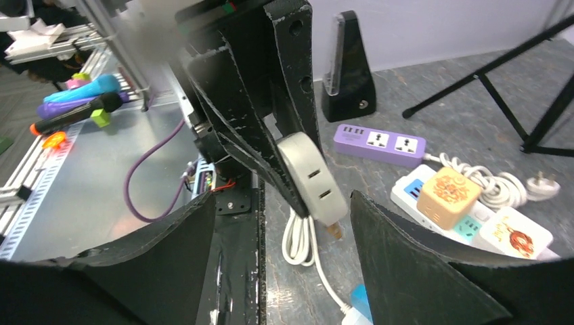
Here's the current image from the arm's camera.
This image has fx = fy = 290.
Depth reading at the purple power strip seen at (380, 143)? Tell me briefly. Looks like 52.3 cm.
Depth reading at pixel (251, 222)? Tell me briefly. Looks like 49.9 cm.
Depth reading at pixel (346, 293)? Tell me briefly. Looks like 40.8 cm.
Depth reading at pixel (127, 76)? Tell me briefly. Looks like 71.7 cm.
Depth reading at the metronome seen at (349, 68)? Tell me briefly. Looks like 53.5 cm.
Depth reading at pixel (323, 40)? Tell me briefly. Looks like 70.6 cm.
